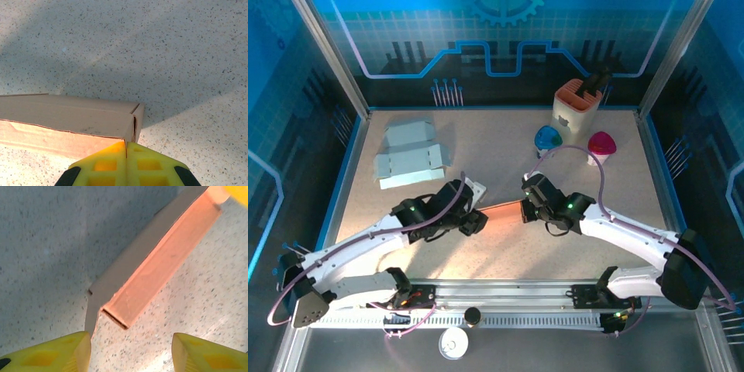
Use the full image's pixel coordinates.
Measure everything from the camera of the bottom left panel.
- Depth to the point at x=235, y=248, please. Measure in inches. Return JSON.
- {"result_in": 11.0}
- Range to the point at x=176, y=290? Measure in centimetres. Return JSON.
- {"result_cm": 26.2}
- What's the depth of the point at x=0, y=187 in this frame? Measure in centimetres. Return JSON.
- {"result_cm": 26.9}
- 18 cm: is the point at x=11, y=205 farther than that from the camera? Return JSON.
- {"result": true}
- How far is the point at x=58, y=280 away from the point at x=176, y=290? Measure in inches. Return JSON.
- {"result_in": 6.5}
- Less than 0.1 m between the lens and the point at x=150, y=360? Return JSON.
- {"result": false}
